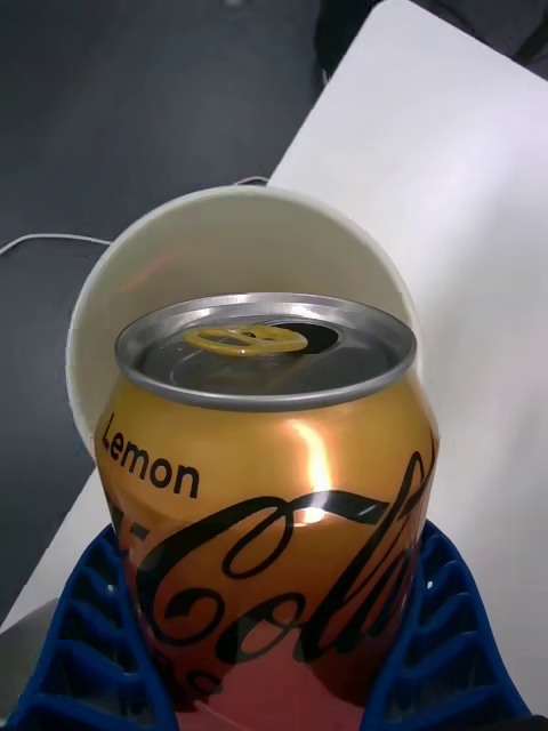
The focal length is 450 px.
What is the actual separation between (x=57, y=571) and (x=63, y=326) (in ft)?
2.95

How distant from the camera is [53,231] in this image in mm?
1262

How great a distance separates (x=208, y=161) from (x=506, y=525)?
1219mm

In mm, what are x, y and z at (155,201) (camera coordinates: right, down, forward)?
(-337, -482, 1294)

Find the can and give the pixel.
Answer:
(267, 490)

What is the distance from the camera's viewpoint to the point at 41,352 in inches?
48.20

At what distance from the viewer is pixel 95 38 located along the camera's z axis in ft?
4.40

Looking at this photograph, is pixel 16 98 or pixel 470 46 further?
pixel 16 98

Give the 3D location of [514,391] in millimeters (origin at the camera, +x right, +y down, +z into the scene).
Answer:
(284, 27, 524)

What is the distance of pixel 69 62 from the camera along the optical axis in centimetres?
132.7

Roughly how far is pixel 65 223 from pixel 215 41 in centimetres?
72.5

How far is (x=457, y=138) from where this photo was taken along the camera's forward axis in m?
0.56

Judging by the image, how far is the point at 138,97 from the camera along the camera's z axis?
1.33 meters

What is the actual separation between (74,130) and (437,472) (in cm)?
137.0

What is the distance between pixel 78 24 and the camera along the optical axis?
1.34m

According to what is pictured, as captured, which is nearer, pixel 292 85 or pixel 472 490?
pixel 472 490

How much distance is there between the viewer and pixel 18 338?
4.016 ft
